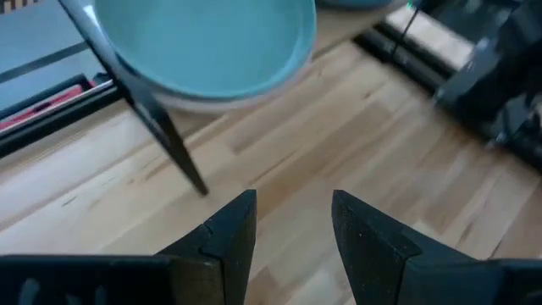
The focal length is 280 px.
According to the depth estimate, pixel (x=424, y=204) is 37.6 cm from the camera.
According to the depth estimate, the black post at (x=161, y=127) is 19.8 cm from the camera.
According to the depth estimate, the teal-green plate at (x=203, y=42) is 25.3 cm from the camera.
